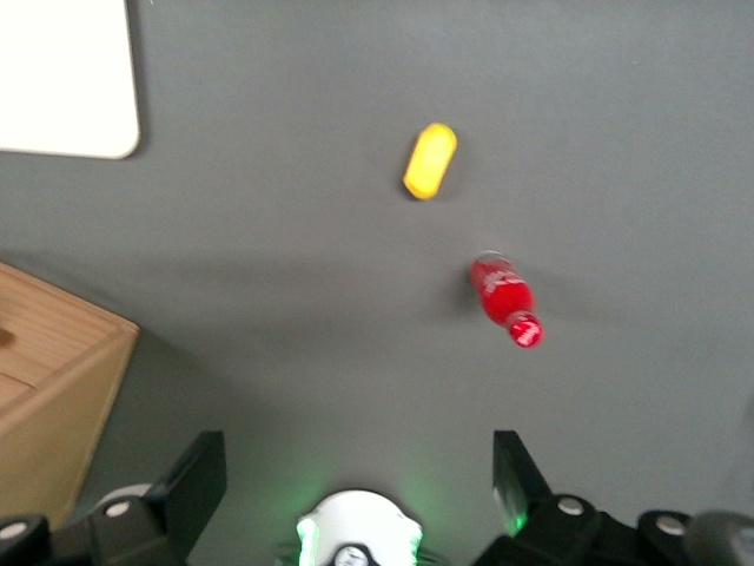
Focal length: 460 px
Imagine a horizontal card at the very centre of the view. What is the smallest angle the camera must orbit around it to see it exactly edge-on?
approximately 71 degrees
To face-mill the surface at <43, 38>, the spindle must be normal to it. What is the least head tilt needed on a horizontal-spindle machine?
approximately 89 degrees
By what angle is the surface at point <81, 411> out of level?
approximately 89 degrees
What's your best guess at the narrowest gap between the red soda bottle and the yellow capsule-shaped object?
approximately 3.9 inches
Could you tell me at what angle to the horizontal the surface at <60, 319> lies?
approximately 90 degrees
